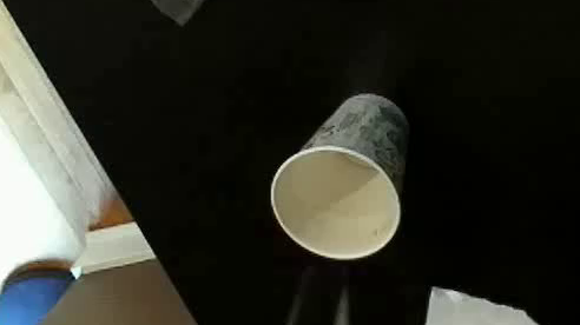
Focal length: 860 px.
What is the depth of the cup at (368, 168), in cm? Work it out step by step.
Actual size: about 11.4 cm
Edge pixels: (297, 242), (407, 129)
Size in pixels = sqrt((407 - 297)^2 + (242 - 129)^2) = 158 px
Distance from the camera = focal length * actual size / size in pixels = 860 * 11.4 / 158 = 62.1 cm
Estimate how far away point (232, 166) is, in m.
0.709
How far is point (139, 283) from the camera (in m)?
1.543
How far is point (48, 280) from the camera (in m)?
1.770
